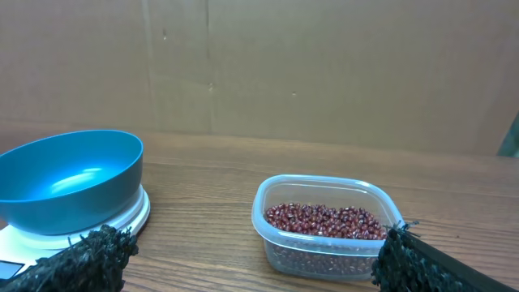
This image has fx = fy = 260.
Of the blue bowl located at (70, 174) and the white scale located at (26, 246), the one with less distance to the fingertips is the white scale.
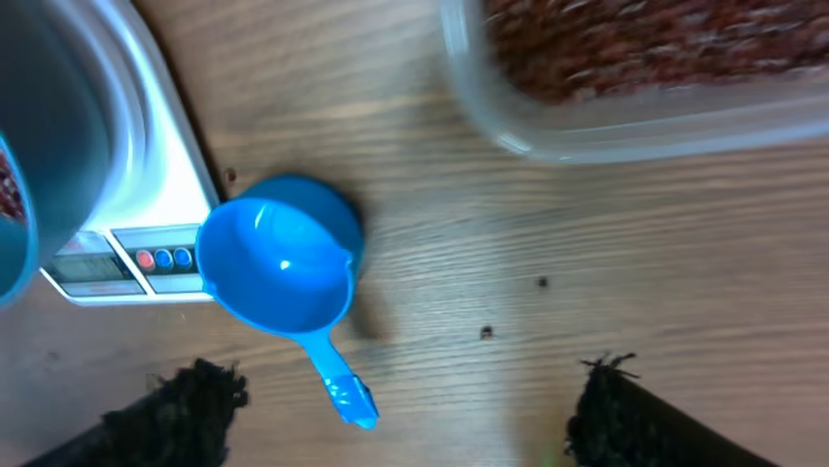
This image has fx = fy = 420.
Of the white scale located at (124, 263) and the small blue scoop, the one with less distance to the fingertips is the small blue scoop.
